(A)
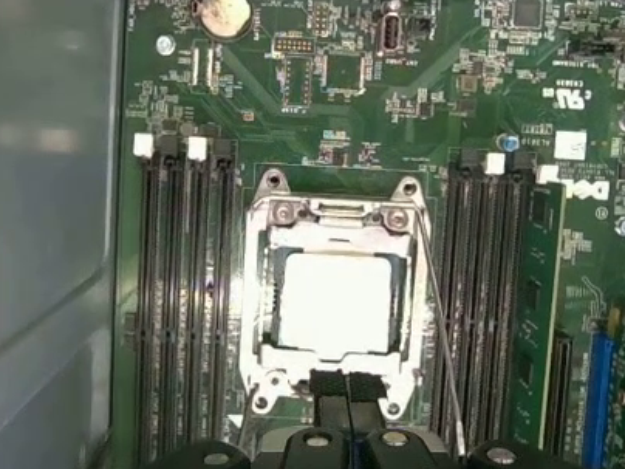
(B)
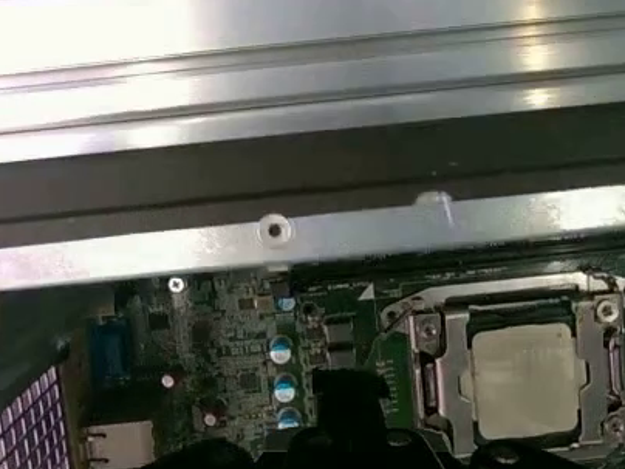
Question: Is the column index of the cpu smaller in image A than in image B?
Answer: yes

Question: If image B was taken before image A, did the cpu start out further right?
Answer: yes

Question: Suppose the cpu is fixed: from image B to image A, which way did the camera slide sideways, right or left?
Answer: right

